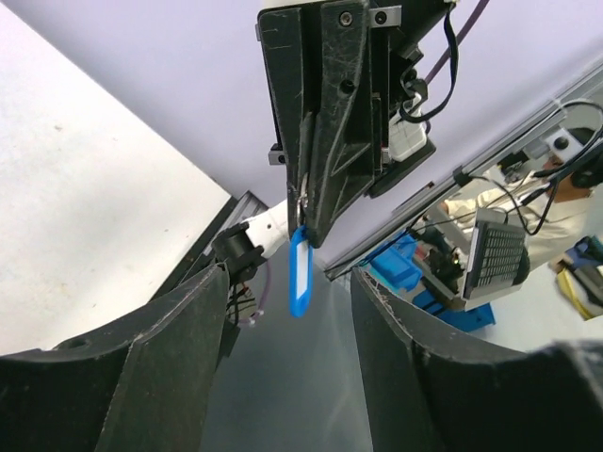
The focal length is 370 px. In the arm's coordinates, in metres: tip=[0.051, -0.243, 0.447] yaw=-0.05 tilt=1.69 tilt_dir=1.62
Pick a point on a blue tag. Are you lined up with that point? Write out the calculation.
Blue tag: pixel (300, 253)
Spot straight below the gripper: below the image
Offset right in the image ≈ 0.013 m
Offset up in the image ≈ 0.025 m
Image right, in the arm's axes = (cos(yaw), sin(yaw)) = (cos(-0.05), sin(-0.05)) = (0.999, -0.050)
Image up, in the arm's axes = (-sin(yaw), cos(yaw)) = (0.050, 0.999)
Move = offset right × image right + offset up × image up = 0.013 × (0.999, -0.050) + 0.025 × (0.050, 0.999) = (0.014, 0.024) m
New position = tip + move = (0.051, -0.243) + (0.014, 0.024) = (0.065, -0.219) m
Length of the move = √(0.014² + 0.024²) = 0.028 m
Lined up (within 0.02 m)? 0.028 ≥ 0.02, so no
